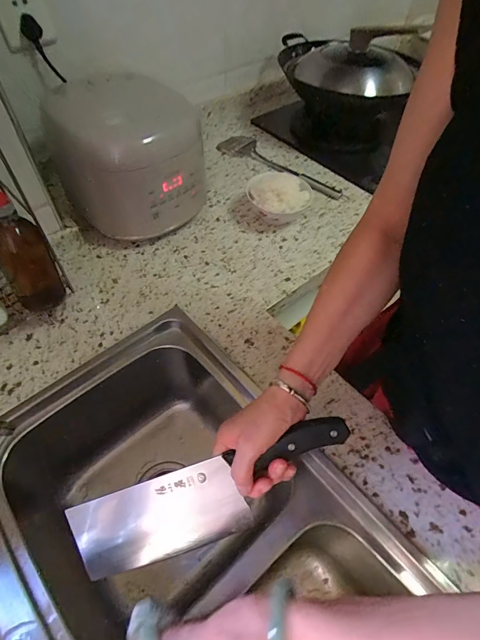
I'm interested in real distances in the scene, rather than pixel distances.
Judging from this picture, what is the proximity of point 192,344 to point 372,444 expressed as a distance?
0.291m

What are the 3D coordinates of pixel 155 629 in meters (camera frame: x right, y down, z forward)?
(-0.077, 0.281, 0.323)

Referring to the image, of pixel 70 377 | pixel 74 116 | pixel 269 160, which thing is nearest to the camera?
pixel 70 377

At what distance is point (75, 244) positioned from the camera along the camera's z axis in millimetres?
659

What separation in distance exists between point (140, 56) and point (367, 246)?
639mm

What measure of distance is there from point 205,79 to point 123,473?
102.1cm

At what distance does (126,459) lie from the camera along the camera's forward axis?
638 millimetres

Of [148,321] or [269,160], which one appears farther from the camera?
[269,160]

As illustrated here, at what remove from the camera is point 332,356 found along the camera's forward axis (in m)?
0.374

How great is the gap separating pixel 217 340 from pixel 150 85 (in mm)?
521

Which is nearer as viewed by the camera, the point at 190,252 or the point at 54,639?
the point at 54,639

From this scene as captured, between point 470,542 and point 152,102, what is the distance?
90.3cm

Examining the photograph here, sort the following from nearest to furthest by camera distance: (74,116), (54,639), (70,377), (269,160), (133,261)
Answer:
(54,639) → (70,377) → (133,261) → (74,116) → (269,160)

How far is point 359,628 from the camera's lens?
0.266 m

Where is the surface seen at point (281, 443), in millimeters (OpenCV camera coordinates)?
(42, 124, 357)

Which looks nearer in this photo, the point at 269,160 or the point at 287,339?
the point at 287,339

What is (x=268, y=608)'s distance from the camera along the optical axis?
29.5cm

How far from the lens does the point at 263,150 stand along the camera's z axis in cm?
90.1

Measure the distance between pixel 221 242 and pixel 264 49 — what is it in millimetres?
801

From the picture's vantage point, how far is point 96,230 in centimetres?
67.5

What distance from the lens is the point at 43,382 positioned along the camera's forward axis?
511mm

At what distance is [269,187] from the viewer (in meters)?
0.693

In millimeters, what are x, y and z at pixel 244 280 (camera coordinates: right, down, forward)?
(9, -72, 644)
